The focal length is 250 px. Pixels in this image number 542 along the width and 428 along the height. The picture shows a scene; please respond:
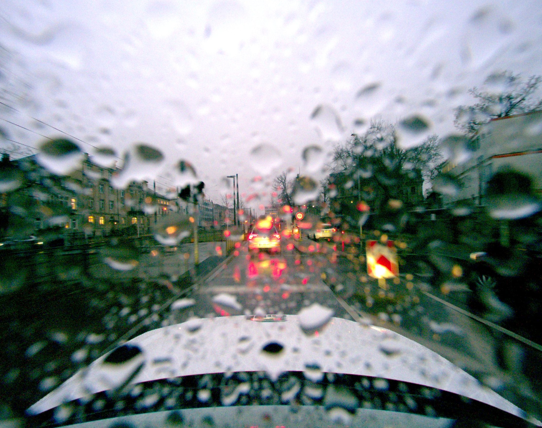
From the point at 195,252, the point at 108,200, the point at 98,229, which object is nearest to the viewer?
the point at 195,252

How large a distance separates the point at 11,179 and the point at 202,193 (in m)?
40.4

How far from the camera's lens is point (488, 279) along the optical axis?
4.44 meters

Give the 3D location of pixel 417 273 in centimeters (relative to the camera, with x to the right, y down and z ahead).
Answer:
(294, 119, 500)

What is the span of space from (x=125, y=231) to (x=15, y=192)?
27.6 meters

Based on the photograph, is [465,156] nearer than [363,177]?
No

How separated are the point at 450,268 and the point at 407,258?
0.72 metres

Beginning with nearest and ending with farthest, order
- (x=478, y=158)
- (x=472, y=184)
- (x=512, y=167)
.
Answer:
(x=512, y=167) < (x=478, y=158) < (x=472, y=184)

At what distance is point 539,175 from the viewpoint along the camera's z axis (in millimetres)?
18211

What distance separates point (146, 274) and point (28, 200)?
47.5m

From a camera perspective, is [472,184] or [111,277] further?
[472,184]

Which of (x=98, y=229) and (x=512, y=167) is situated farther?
(x=98, y=229)

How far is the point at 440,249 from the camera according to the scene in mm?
4907

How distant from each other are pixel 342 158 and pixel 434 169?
175 cm

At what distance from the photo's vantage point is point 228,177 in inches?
638

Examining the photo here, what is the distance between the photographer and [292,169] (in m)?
19.0

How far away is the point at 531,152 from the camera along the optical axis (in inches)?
724

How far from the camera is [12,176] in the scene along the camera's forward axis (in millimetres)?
35149

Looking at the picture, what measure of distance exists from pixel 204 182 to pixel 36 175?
41137 millimetres

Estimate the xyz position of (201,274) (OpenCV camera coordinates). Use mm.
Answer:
(-2026, 1743, 6987)

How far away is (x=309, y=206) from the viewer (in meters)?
19.1

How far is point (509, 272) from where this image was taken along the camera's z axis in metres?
4.01

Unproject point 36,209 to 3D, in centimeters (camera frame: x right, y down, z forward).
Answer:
(-3876, -70, 3931)
